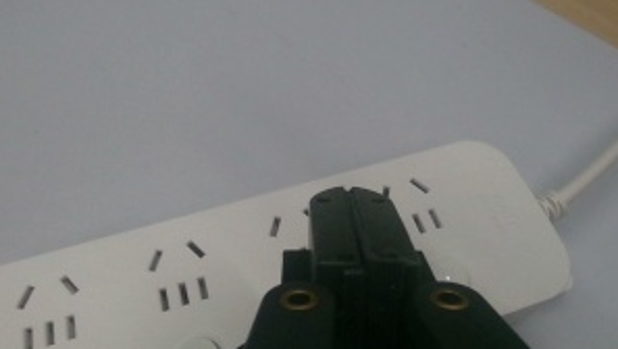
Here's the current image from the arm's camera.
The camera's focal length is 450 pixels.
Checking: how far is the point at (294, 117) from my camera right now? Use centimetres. 22 centimetres
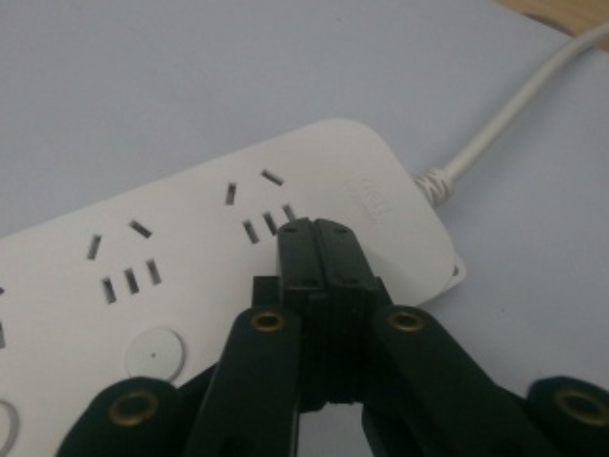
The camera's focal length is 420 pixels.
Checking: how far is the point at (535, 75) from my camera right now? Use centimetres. 19 centimetres
